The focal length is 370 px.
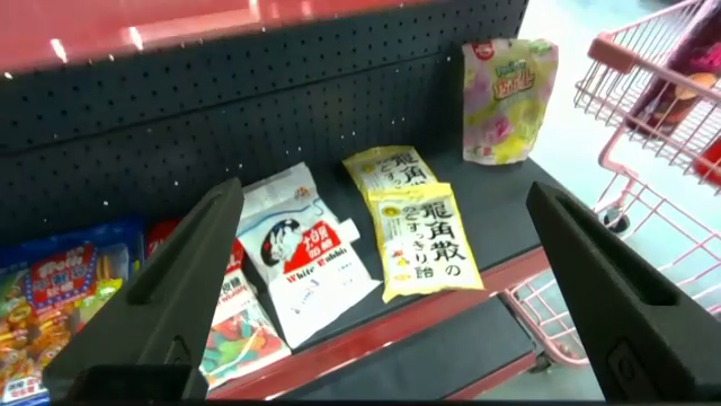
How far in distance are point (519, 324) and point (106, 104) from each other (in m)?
0.90

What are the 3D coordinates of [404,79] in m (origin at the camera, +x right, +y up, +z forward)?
(0.066, 0.211, 0.589)

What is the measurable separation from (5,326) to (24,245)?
12.0 cm

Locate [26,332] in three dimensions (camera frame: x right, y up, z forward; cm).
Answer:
(-37.9, -13.5, 40.8)

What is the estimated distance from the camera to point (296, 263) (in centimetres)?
46.7

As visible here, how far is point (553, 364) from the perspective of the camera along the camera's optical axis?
854 millimetres

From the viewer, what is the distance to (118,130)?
0.46 meters

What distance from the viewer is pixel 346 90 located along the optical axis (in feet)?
1.83

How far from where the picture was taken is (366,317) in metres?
0.46

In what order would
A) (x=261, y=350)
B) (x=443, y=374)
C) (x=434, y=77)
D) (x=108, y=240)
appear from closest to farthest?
(x=261, y=350) → (x=108, y=240) → (x=434, y=77) → (x=443, y=374)

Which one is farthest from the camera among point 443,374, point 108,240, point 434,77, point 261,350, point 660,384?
point 443,374

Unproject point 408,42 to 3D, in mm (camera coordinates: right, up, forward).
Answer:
(67, 253, 548)

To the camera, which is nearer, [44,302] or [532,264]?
[44,302]

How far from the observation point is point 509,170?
0.65 metres

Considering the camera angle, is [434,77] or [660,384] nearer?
[660,384]

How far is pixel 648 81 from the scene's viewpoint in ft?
1.75

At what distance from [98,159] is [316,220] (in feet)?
0.95

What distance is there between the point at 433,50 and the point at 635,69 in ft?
0.93

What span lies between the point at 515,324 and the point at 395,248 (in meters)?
0.53

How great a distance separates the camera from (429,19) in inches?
21.21

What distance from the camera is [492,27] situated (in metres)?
0.59

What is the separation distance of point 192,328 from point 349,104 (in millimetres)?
526
